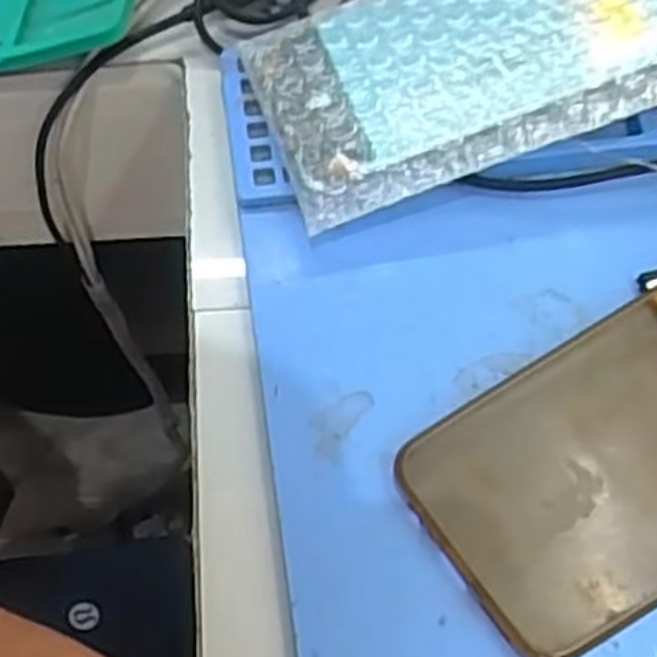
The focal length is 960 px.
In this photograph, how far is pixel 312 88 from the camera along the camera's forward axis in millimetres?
345

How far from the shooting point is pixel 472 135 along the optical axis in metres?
0.333

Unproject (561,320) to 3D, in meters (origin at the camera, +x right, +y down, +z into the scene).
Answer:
(0.076, -0.002, 0.330)

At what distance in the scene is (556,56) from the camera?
338 millimetres

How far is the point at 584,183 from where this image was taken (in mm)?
349

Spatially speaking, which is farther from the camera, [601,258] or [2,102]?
[2,102]

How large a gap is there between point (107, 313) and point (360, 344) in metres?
0.254

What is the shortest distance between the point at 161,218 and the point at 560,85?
209 millimetres

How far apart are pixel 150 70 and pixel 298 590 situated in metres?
0.219

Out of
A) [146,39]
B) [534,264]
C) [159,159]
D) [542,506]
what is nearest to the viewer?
[542,506]

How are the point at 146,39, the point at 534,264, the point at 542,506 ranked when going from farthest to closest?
the point at 146,39 → the point at 534,264 → the point at 542,506

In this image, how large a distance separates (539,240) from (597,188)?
27 millimetres

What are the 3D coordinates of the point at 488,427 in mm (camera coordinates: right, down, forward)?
(49, 31, 303)

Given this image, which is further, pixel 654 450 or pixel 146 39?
pixel 146 39

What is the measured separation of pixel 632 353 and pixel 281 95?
14.6 cm

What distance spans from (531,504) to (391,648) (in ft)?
0.204

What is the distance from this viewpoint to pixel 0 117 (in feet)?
1.316

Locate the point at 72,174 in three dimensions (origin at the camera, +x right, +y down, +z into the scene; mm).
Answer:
(-113, -67, 420)

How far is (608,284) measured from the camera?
336 mm

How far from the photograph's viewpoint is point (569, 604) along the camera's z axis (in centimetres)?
28.1

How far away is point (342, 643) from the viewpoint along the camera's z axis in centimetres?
27.1

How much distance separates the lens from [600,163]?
35.0 cm
